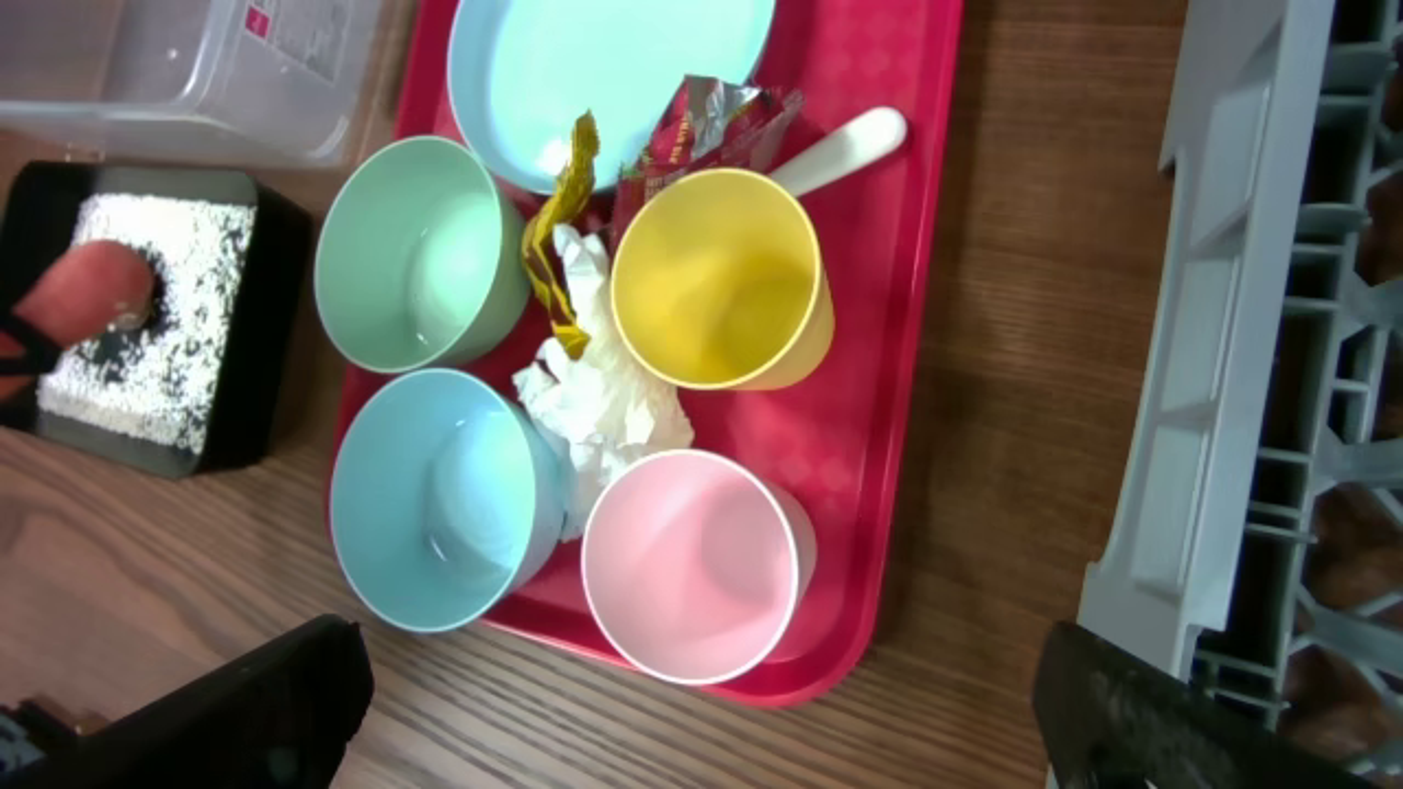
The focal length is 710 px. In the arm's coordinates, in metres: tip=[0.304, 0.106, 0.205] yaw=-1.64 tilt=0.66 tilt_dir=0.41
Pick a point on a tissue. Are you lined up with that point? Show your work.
Tissue: at (601, 406)
Going straight down, the gripper lands at: (866, 551)
Error right in the picture ≈ -0.101 m
Error up in the picture ≈ 0.058 m
Picture right, in the arm's axes = (cos(yaw), sin(yaw)) = (cos(-1.64), sin(-1.64)) = (-0.069, -0.998)
Picture up, in the arm's axes = (-sin(yaw), cos(yaw)) = (0.998, -0.069)
Move = error right × picture right + error up × picture up = -0.101 × (-0.069, -0.998) + 0.058 × (0.998, -0.069) = (0.065, 0.097) m
Target = tip + move = (0.304, 0.106) + (0.065, 0.097) = (0.369, 0.203) m
Distance to move = √(0.065² + 0.097²) = 0.117 m
Lined up (within 0.02 m)? 0.117 ≥ 0.02, so no
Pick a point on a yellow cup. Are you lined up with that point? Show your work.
Yellow cup: at (724, 303)
Going straight down, the gripper lands at: (866, 551)
Error right in the picture ≈ -0.057 m
Error up in the picture ≈ 0.104 m
Picture right, in the arm's axes = (cos(yaw), sin(yaw)) = (cos(-1.64), sin(-1.64)) = (-0.069, -0.998)
Picture up, in the arm's axes = (-sin(yaw), cos(yaw)) = (0.998, -0.069)
Move = error right × picture right + error up × picture up = -0.057 × (-0.069, -0.998) + 0.104 × (0.998, -0.069) = (0.108, 0.050) m
Target = tip + move = (0.304, 0.106) + (0.108, 0.050) = (0.412, 0.156) m
Distance to move = √(0.108² + 0.050²) = 0.119 m
Lined up (within 0.02 m)? 0.119 ≥ 0.02, so no
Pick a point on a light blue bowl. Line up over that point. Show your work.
Light blue bowl: at (446, 478)
Going straight down, the gripper lands at: (866, 551)
Error right in the picture ≈ -0.220 m
Error up in the picture ≈ 0.030 m
Picture right, in the arm's axes = (cos(yaw), sin(yaw)) = (cos(-1.64), sin(-1.64)) = (-0.069, -0.998)
Picture up, in the arm's axes = (-sin(yaw), cos(yaw)) = (0.998, -0.069)
Move = error right × picture right + error up × picture up = -0.220 × (-0.069, -0.998) + 0.030 × (0.998, -0.069) = (0.045, 0.217) m
Target = tip + move = (0.304, 0.106) + (0.045, 0.217) = (0.349, 0.323) m
Distance to move = √(0.045² + 0.217²) = 0.222 m
Lined up to begin with (within 0.02 m)? 0.222 ≥ 0.02, so no
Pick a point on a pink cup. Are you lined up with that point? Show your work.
Pink cup: at (698, 535)
Going straight down, the gripper lands at: (866, 551)
Error right in the picture ≈ -0.072 m
Error up in the picture ≈ 0.005 m
Picture right, in the arm's axes = (cos(yaw), sin(yaw)) = (cos(-1.64), sin(-1.64)) = (-0.069, -0.998)
Picture up, in the arm's axes = (-sin(yaw), cos(yaw)) = (0.998, -0.069)
Move = error right × picture right + error up × picture up = -0.072 × (-0.069, -0.998) + 0.005 × (0.998, -0.069) = (0.010, 0.072) m
Target = tip + move = (0.304, 0.106) + (0.010, 0.072) = (0.314, 0.178) m
Distance to move = √(0.010² + 0.072²) = 0.073 m
Lined up (within 0.02 m)? 0.073 ≥ 0.02, so no
